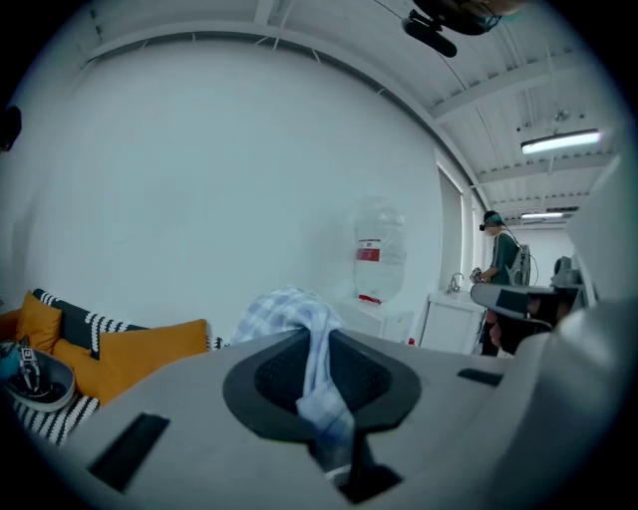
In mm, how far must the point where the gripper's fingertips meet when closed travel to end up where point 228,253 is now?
631

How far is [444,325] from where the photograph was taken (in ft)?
3.562

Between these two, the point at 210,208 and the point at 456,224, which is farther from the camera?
the point at 456,224

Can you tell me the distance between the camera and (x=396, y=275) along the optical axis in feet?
2.197

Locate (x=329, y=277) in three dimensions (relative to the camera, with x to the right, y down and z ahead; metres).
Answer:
(0.063, 0.121, 0.800)

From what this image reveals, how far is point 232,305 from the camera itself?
60.7 cm

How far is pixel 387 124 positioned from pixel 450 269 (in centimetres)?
197.9

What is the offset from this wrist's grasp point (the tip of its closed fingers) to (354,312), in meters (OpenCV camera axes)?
(0.170, 0.225, 0.582)

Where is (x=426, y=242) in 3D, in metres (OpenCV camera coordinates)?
(0.995, -0.115, 1.204)

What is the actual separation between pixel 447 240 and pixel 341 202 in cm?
180.5

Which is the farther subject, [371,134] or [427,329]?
[427,329]

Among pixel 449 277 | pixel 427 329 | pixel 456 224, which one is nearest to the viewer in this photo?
pixel 427 329

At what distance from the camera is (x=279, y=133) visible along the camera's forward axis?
2.171ft

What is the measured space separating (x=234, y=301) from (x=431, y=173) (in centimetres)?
205.0

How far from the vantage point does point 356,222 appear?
820 mm

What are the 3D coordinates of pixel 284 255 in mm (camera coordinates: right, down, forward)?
(-157, 2, 701)

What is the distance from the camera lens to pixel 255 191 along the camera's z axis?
63.6 cm

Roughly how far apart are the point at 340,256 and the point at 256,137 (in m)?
0.772

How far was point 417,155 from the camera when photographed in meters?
1.175

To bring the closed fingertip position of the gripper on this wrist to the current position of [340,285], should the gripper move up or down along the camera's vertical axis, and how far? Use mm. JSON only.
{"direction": "down", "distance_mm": 118}

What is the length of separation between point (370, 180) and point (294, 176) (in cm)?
51.6

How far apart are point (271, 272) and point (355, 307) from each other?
1.420 ft

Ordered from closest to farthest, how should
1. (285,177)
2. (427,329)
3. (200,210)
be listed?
(200,210) < (285,177) < (427,329)

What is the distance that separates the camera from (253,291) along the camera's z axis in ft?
2.117

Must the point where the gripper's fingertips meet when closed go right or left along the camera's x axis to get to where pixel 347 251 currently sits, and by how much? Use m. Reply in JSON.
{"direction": "right", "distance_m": 0.161}

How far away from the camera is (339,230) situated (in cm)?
81.7

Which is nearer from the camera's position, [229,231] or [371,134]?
[229,231]
